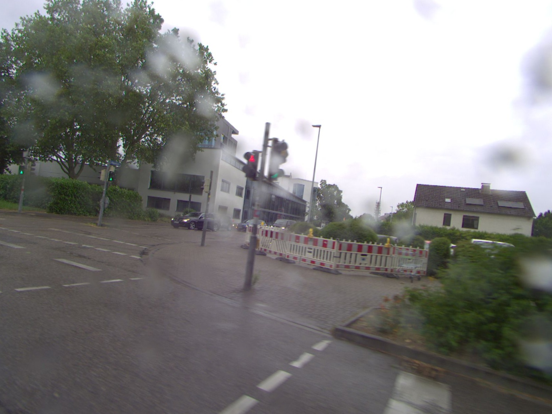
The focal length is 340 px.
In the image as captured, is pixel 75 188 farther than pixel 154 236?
Yes

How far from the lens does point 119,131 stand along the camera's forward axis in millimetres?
29851

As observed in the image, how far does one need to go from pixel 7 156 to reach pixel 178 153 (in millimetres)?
18806

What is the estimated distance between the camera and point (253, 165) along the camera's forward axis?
7.22 metres

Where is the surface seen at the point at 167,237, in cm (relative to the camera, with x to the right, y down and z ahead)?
(-583, 155, 1806)

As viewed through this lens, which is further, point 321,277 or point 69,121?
point 69,121

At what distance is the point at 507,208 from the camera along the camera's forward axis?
155 feet

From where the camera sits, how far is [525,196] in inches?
1961

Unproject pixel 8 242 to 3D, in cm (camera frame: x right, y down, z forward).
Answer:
(-745, 93, 920)

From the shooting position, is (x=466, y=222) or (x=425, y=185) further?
(x=425, y=185)

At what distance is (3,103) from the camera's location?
106 feet

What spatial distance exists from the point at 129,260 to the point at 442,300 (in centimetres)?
753

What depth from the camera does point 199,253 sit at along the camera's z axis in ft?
40.7

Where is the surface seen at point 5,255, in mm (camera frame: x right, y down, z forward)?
(-6080, 1048, 7418)

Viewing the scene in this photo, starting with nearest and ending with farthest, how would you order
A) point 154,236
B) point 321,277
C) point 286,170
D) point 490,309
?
1. point 490,309
2. point 286,170
3. point 321,277
4. point 154,236

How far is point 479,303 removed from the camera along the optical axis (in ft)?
14.7

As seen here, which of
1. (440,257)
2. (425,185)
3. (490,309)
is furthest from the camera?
(425,185)

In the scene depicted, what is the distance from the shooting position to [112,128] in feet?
95.7

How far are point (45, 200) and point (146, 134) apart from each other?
11130 mm

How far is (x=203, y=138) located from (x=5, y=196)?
17445 millimetres

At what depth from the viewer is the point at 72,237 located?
40.4 ft

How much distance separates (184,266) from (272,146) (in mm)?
4368

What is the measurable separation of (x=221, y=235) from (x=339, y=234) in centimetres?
1195
